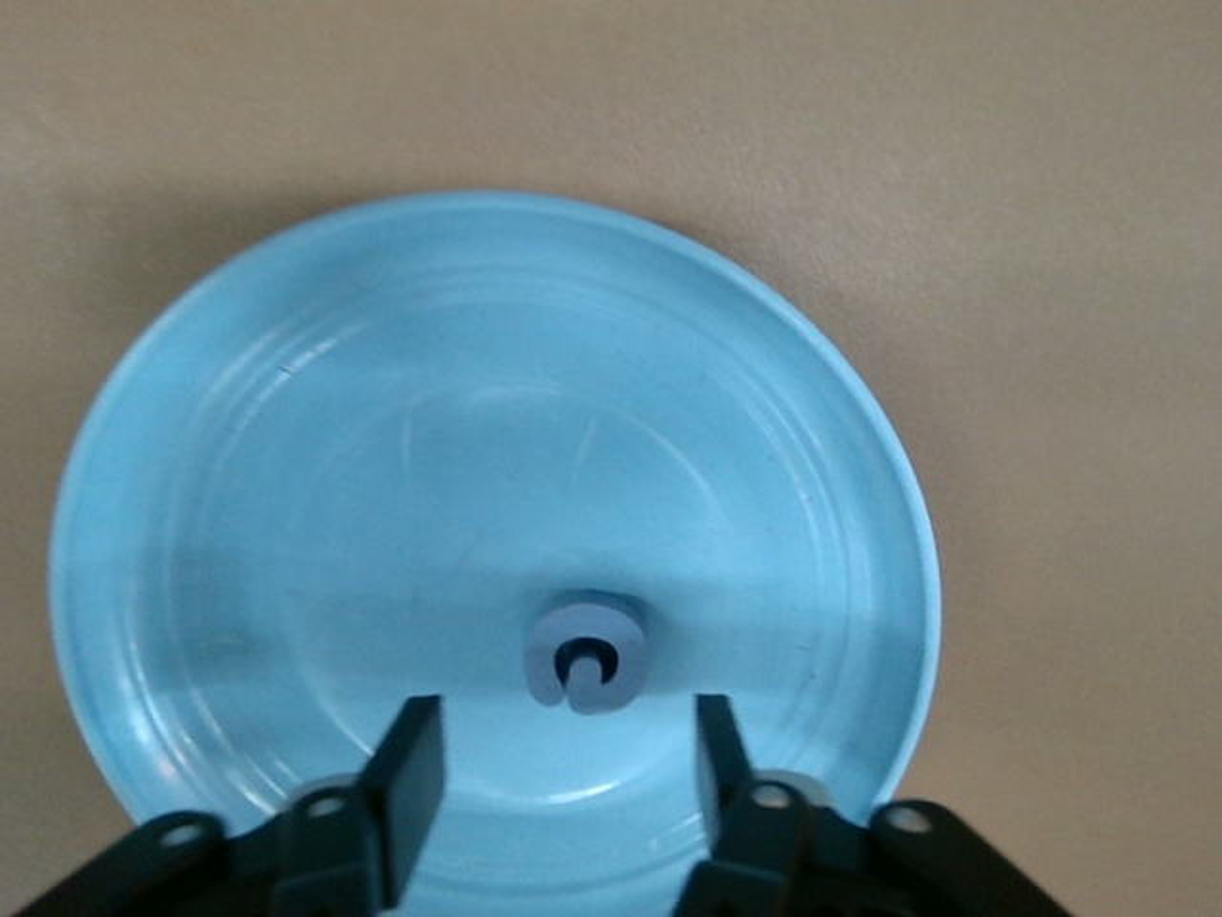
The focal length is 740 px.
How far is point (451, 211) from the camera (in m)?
0.14
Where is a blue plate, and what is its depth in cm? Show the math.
Pixel: (434, 415)
Endpoints: (54, 554), (934, 554)
Span in pixels = 934 - 54 = 880 px
Physical span: about 19.2 cm
Distance = focal length * physical span / span in pixels = 740 * 19.2 / 880 = 16.1 cm
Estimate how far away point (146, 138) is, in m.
0.16
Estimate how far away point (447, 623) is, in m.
0.18
